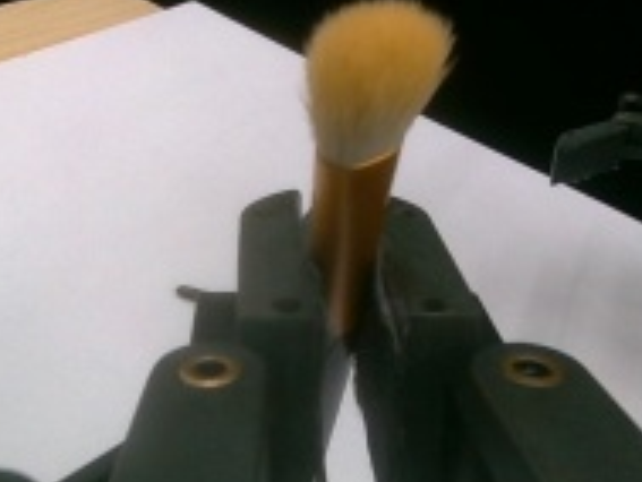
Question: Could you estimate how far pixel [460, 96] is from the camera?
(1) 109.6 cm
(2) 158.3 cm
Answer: 1

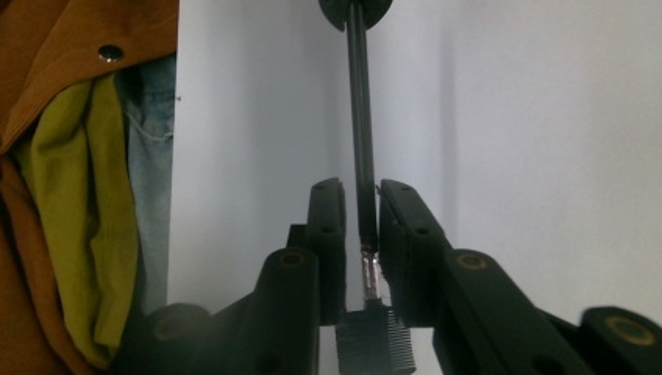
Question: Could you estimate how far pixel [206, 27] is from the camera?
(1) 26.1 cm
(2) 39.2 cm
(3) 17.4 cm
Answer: 3

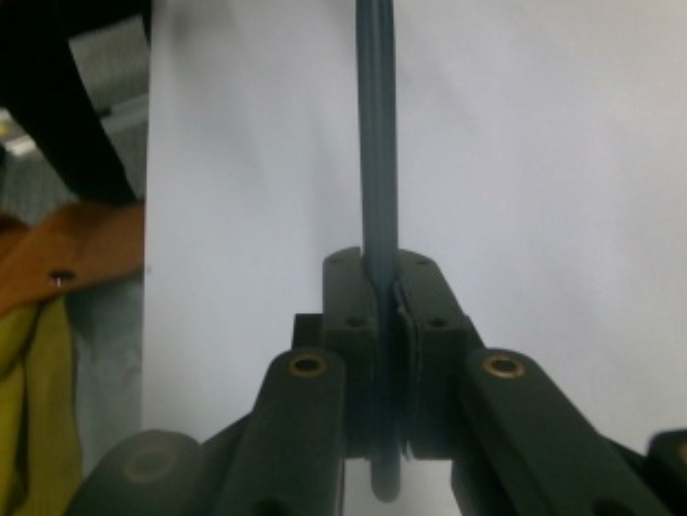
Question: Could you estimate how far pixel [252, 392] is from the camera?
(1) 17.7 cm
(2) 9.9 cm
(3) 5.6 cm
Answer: 1

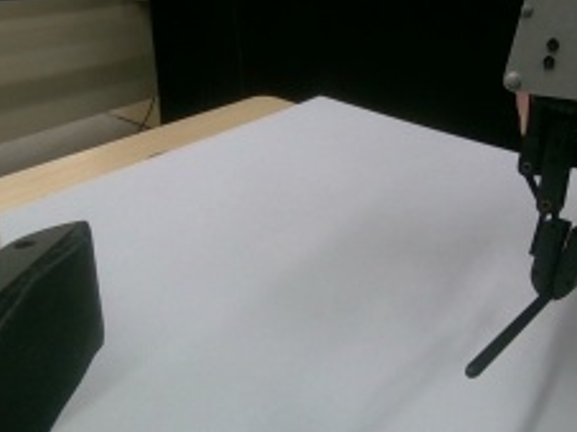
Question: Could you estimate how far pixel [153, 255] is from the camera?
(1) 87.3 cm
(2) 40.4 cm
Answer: 2

